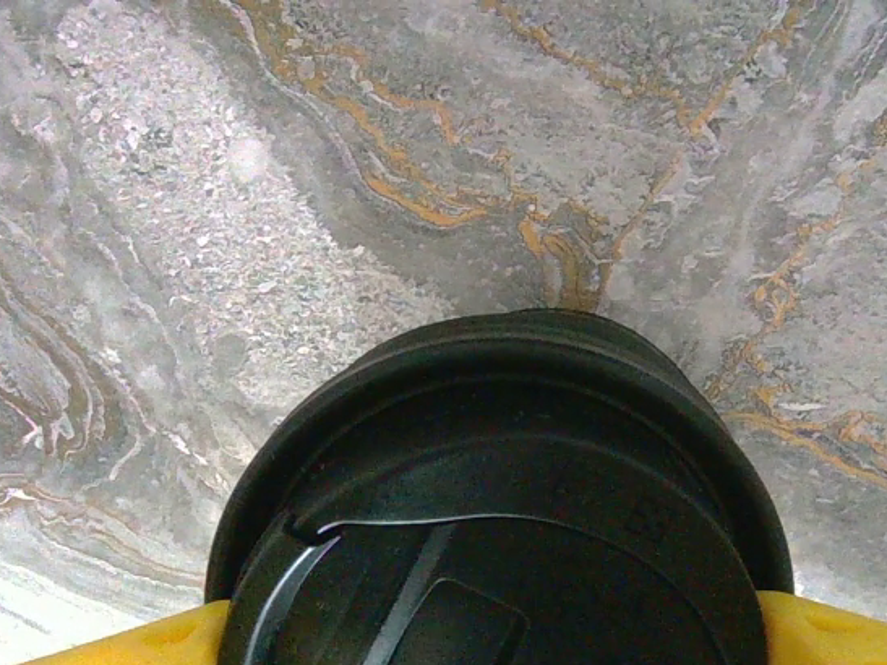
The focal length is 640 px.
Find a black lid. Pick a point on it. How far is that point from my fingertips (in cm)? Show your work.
Where the fingertips would meet: pixel (500, 629), depth ≈ 9.3 cm
Black lid: pixel (493, 576), depth ≈ 7.9 cm
Forward = object depth - fingertip depth = 7.9 - 9.3 = -1.4 cm
Right of the fingertips ≈ -0.1 cm
Down from the fingertips ≈ -1.2 cm
Straight-line distance = sqrt(forward^2 + right^2 + down^2) = sqrt((-1.4)^2 + (-0.1)^2 + (-1.2)^2) = 1.8 cm
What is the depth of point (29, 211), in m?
0.19
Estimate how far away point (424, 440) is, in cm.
7.8
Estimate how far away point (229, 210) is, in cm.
17.7
